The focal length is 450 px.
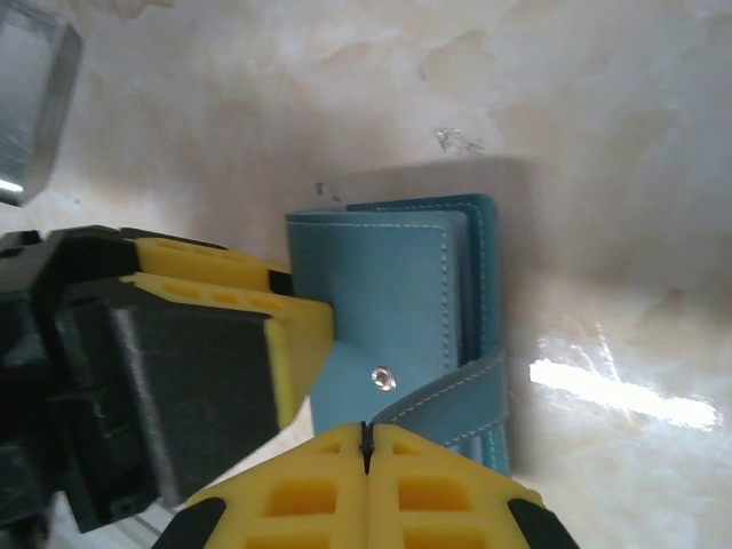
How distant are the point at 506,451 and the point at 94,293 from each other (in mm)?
127

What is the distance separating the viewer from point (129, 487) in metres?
0.118

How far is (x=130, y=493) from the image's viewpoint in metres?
0.118

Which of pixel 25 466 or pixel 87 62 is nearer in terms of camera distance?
pixel 25 466

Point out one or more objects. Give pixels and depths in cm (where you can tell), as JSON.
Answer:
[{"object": "clear tray", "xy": [29, 103]}, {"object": "holder", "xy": [389, 297], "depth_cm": 13.5}]

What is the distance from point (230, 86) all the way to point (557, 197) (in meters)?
0.132

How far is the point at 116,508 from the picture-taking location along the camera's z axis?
0.116m

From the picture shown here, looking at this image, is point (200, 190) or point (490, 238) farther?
point (200, 190)

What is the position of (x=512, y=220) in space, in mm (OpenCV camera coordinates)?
(44, -18, 134)

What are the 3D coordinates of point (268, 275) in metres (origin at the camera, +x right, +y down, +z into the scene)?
(-0.037, -0.002, 0.170)

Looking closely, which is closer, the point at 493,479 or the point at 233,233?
the point at 493,479

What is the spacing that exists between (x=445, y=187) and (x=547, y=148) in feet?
0.105

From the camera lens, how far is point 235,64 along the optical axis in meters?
0.175

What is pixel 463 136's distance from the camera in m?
0.136

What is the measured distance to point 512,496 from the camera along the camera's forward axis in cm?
6.3

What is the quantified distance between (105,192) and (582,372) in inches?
9.64

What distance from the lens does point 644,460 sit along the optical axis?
0.427 feet

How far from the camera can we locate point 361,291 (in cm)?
14.1
